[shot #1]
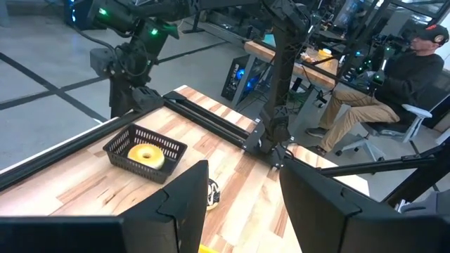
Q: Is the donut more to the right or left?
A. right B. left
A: B
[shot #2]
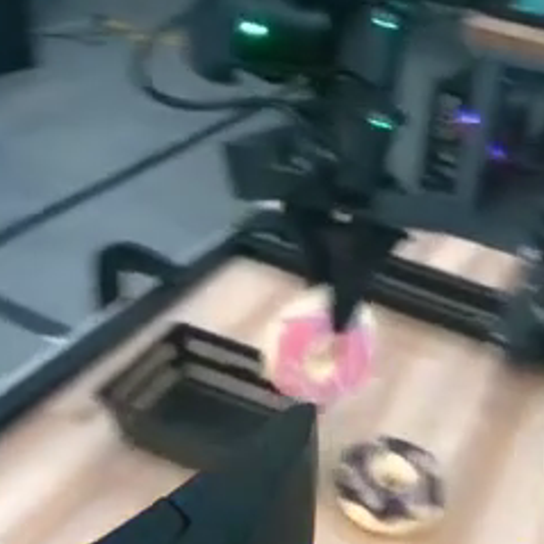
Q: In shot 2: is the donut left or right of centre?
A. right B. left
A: A
